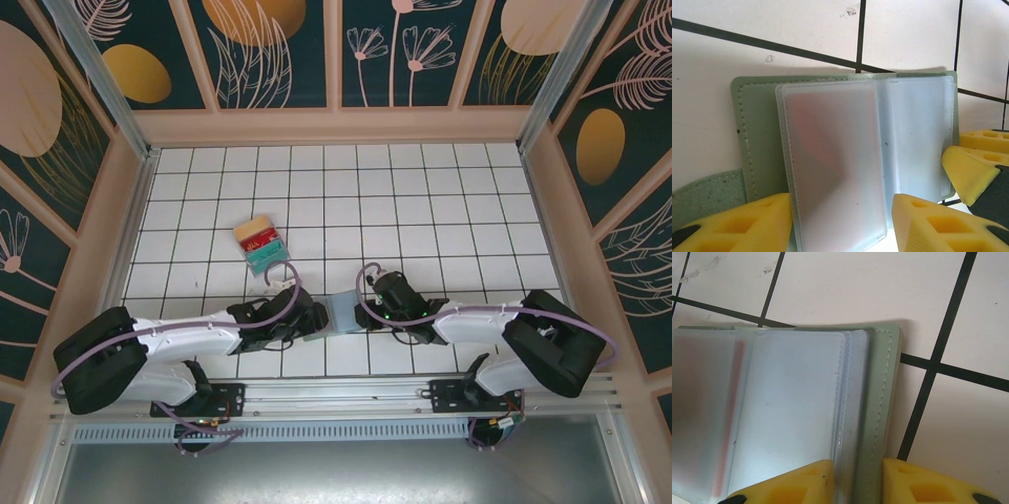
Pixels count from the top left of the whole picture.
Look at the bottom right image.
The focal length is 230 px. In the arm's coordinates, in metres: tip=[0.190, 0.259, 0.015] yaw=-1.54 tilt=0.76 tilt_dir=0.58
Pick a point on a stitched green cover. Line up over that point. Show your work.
Stitched green cover: at (879, 406)
Going straight down, the gripper lands at: (857, 470)
Error right in the picture: about 0.011 m
Error up in the picture: about 0.026 m
Picture right, in the arm's axes = (cos(yaw), sin(yaw)) = (cos(-1.54), sin(-1.54)) = (0.031, -1.000)
Picture up, in the arm's axes = (-sin(yaw), cos(yaw)) = (1.000, 0.031)
Move = error right * picture right + error up * picture up = 0.011 * (0.031, -1.000) + 0.026 * (1.000, 0.031) = (0.026, -0.010) m
Target = tip + move = (0.190, 0.259) + (0.026, -0.010) = (0.216, 0.249) m
Length of the move = sqrt(0.026^2 + (-0.010)^2) = 0.028 m
Already lined up (within 0.02 m)? 0.028 >= 0.02, so no
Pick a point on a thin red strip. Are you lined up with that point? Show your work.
Thin red strip: at (735, 388)
Going straight down, the gripper lands at: (857, 470)
Error right in the picture: about -0.069 m
Error up in the picture: about 0.038 m
Picture right, in the arm's axes = (cos(yaw), sin(yaw)) = (cos(-1.54), sin(-1.54)) = (0.031, -1.000)
Picture up, in the arm's axes = (-sin(yaw), cos(yaw)) = (1.000, 0.031)
Move = error right * picture right + error up * picture up = -0.069 * (0.031, -1.000) + 0.038 * (1.000, 0.031) = (0.036, 0.070) m
Target = tip + move = (0.190, 0.259) + (0.036, 0.070) = (0.226, 0.329) m
Length of the move = sqrt(0.036^2 + 0.070^2) = 0.079 m
Lined up (within 0.02 m)? 0.079 >= 0.02, so no
